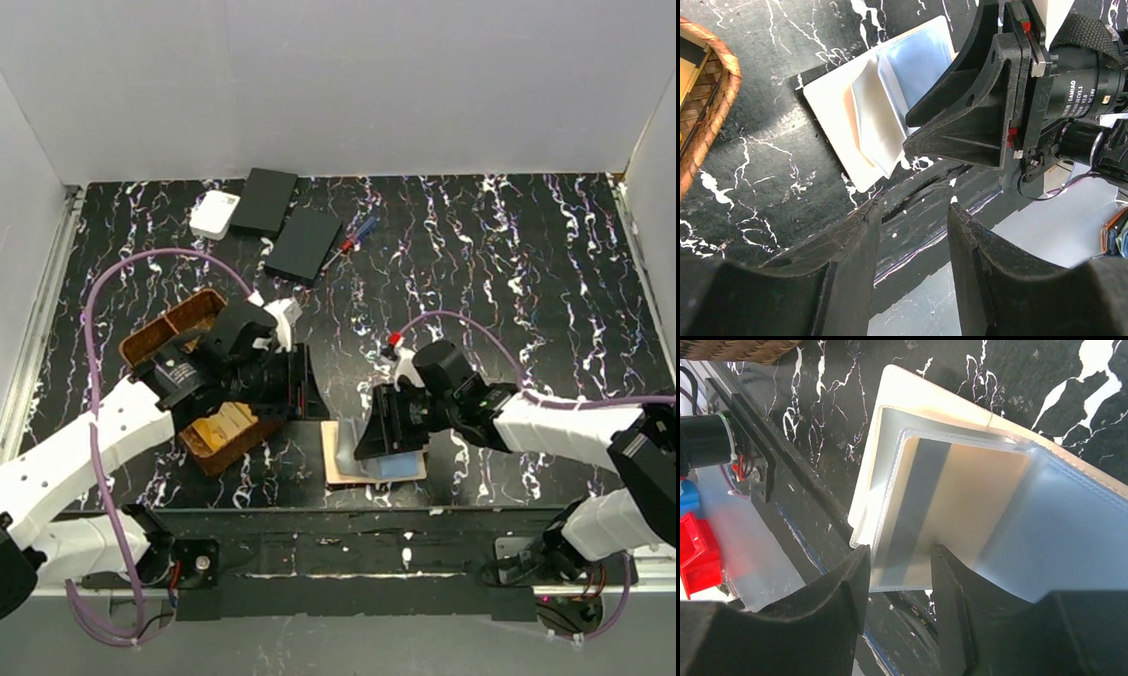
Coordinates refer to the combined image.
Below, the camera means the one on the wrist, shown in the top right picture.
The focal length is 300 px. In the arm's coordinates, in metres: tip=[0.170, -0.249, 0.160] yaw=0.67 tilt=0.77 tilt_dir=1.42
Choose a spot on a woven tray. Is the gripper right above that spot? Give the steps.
Woven tray: at (710, 126)
Going straight down, the gripper lands at: (816, 139)
Offset right in the image: about -0.075 m
Offset up in the image: about 0.036 m
Image right, in the arm's axes = (cos(yaw), sin(yaw)) = (cos(0.67), sin(0.67)) = (0.784, 0.621)
Image up, in the arm's axes = (-sin(yaw), cos(yaw)) = (-0.621, 0.784)
Move = offset right * image right + offset up * image up = -0.075 * (0.784, 0.621) + 0.036 * (-0.621, 0.784) = (-0.081, -0.018) m
Goal = tip + move = (0.170, -0.249) + (-0.081, -0.018) = (0.089, -0.267) m
Distance to move = sqrt((-0.081)^2 + (-0.018)^2) = 0.083 m
Lined up (within 0.02 m)? 0.083 >= 0.02, so no
